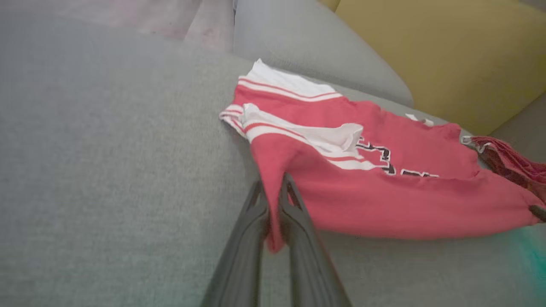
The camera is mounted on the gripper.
**Question:** Now determine: point (287, 95) or point (201, 255), which is farther from the camera?
**Answer:** point (287, 95)

**Question:** 200 centimetres — is point (159, 27) closer than that to the camera?
**Answer:** yes

**Question:** Does the camera see point (135, 93) at a greater distance than point (350, 46)?
**Answer:** no

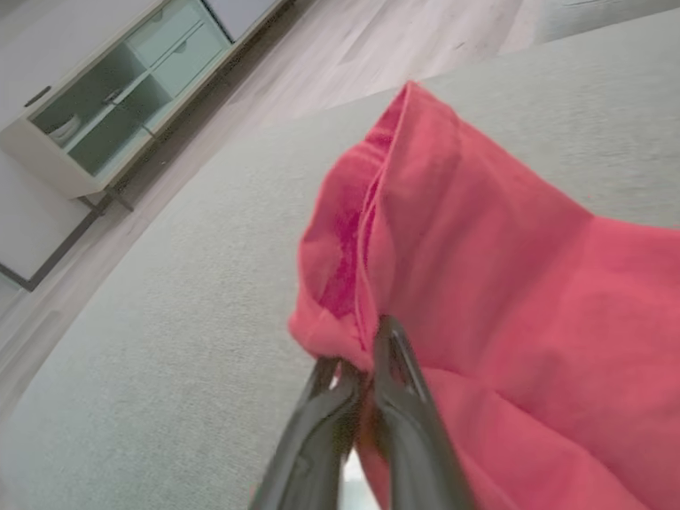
**Question:** Now determine: point (594, 140) or point (207, 28), which is farther from the camera?
**Answer:** point (207, 28)

**Question:** 54 centimetres — is point (235, 424) closer than that to the camera?
**Answer:** yes

**Question:** Does the camera see point (78, 36) at a greater distance than point (76, 494)?
**Answer:** yes

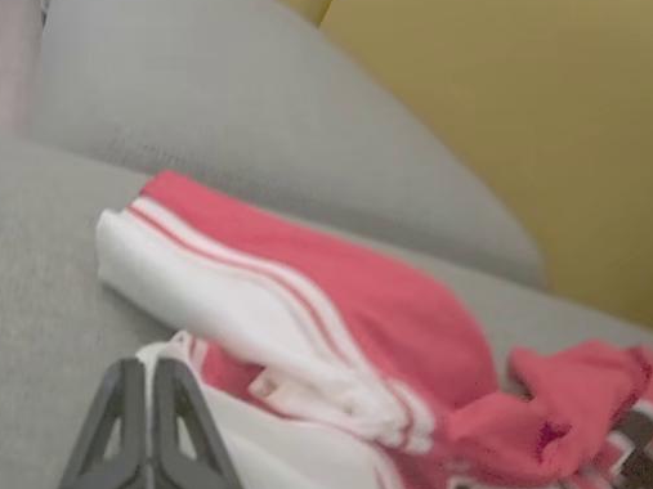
**Question:** Now determine: point (59, 196) or point (189, 323), which is farther from the camera?
**Answer:** point (59, 196)

**Question:** 100 centimetres — is point (648, 81) closer than that to the camera?
**Answer:** yes

**Question:** Does the camera see point (26, 196) at a greater distance than point (375, 166)?
**Answer:** no

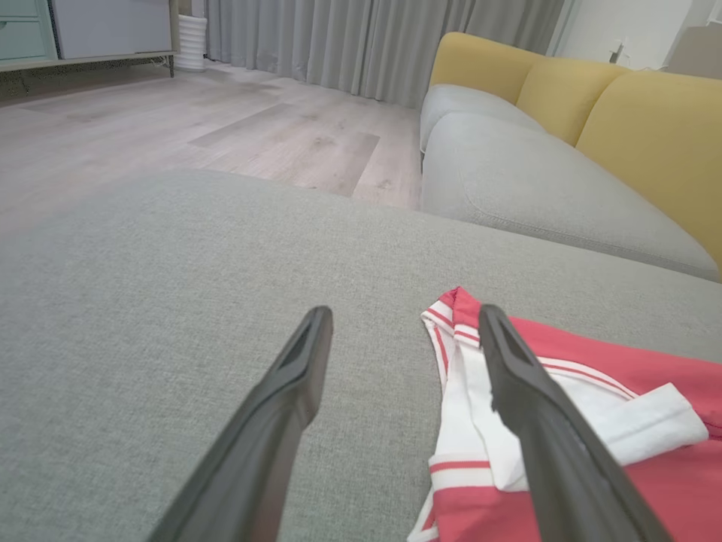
**Question:** Now determine: point (319, 467) or point (495, 514), which is farther from the camera?
**Answer:** point (319, 467)

**Question:** 10 centimetres — is point (469, 425) closer than that to the camera?
**Answer:** no

**Question:** Does the camera see point (263, 163) at a greater distance than point (430, 409)?
**Answer:** yes

